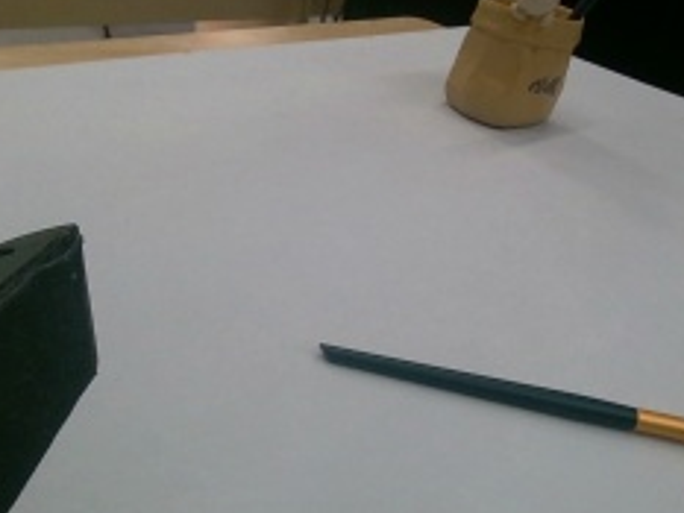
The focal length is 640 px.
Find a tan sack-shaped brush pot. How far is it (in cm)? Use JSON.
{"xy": [506, 77], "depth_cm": 42.6}
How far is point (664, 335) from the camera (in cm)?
26.9
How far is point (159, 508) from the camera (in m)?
0.165
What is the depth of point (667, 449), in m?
0.213
